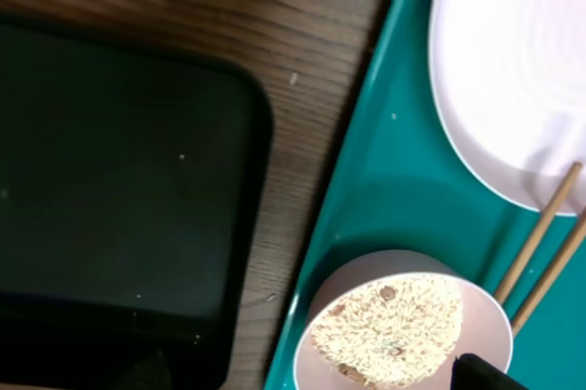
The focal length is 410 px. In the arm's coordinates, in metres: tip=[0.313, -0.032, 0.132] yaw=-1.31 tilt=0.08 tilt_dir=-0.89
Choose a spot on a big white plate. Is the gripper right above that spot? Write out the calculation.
Big white plate: at (570, 79)
Where the gripper would land: (290, 183)
Offset right in the image ≈ 0.139 m
Offset up in the image ≈ 0.056 m
Image right, in the arm's axes = (cos(yaw), sin(yaw)) = (cos(-1.31), sin(-1.31)) = (0.258, -0.966)
Image up, in the arm's axes = (-sin(yaw), cos(yaw)) = (0.966, 0.258)
Move = offset right * image right + offset up * image up = 0.139 * (0.258, -0.966) + 0.056 * (0.966, 0.258) = (0.090, -0.120) m
Target = tip + move = (0.313, -0.032) + (0.090, -0.120) = (0.403, -0.152) m
Length of the move = sqrt(0.090^2 + (-0.120)^2) = 0.150 m
Lined up (within 0.02 m)? 0.150 >= 0.02, so no
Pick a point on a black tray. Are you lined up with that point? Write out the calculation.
Black tray: at (92, 138)
Where the gripper would land: (290, 183)
Offset right in the image ≈ -0.100 m
Offset up in the image ≈ 0.027 m
Image right, in the arm's axes = (cos(yaw), sin(yaw)) = (cos(-1.31), sin(-1.31)) = (0.258, -0.966)
Image up, in the arm's axes = (-sin(yaw), cos(yaw)) = (0.966, 0.258)
Move = offset right * image right + offset up * image up = -0.100 * (0.258, -0.966) + 0.027 * (0.966, 0.258) = (0.000, 0.104) m
Target = tip + move = (0.313, -0.032) + (0.000, 0.104) = (0.313, 0.072) m
Length of the move = sqrt(0.000^2 + 0.104^2) = 0.104 m
Lined up (within 0.02 m)? 0.104 >= 0.02, so no
